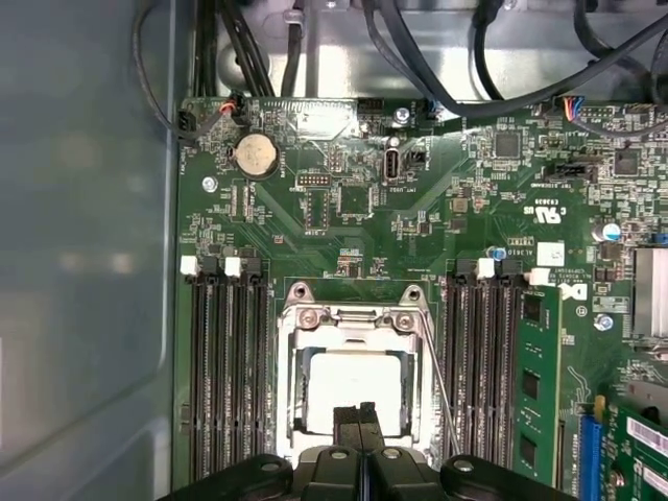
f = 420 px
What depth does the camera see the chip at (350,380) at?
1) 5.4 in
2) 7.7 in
2
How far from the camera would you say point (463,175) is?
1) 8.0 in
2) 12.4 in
1
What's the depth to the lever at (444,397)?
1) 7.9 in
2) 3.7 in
1
